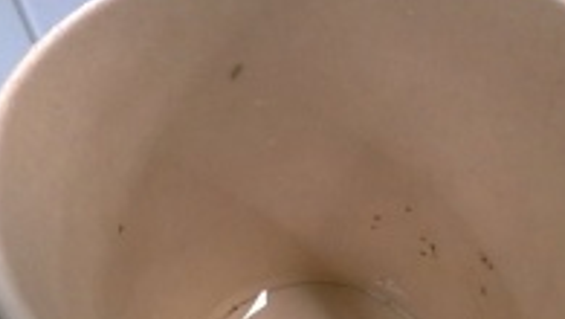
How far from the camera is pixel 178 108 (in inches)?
4.18

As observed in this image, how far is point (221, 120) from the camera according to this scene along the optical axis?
11.7 centimetres

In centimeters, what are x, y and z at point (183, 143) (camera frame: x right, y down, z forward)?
(-1.8, -0.3, 11.4)

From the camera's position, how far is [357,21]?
0.102 meters

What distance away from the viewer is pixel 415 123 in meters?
0.114

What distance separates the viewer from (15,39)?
205mm

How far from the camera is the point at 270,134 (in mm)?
127

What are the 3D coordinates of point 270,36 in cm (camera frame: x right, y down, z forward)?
(-0.2, -2.0, 10.5)

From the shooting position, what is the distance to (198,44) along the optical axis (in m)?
0.100

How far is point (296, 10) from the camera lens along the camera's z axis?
0.334ft

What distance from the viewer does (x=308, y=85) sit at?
117 mm
